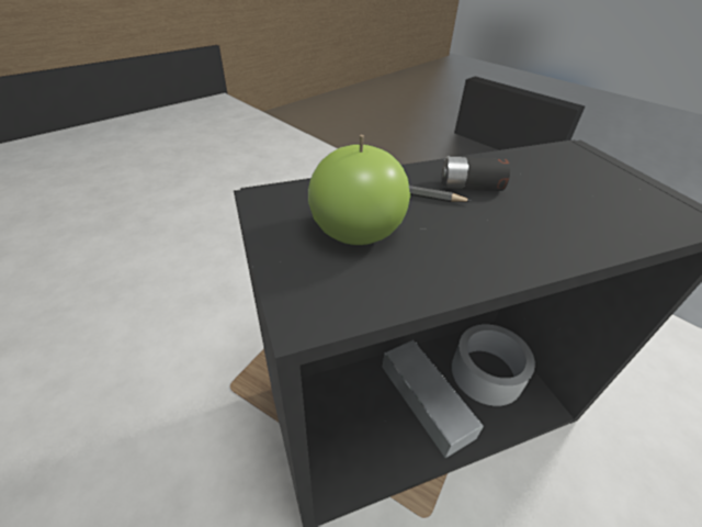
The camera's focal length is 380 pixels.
What's the depth of the battery at (475, 174) in this frame? [inches] Format: JSON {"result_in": 12}
Is the block at (431, 397) less than 8.5 inches away from where the picture was taken? Format: JSON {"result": false}
Distance of pixel (203, 204) from the lens? [inches] Format: JSON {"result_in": 34}
As seen in the photo, which lies farther from the camera: pixel (89, 457) or pixel (70, 82)? Format: JSON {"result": "pixel (70, 82)"}
Which sits closer to the camera, pixel (296, 469) or pixel (391, 403), in this frame? Format: JSON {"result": "pixel (296, 469)"}
How far away from the viewer does pixel (602, 340) sit? [inches] Format: JSON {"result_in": 17}
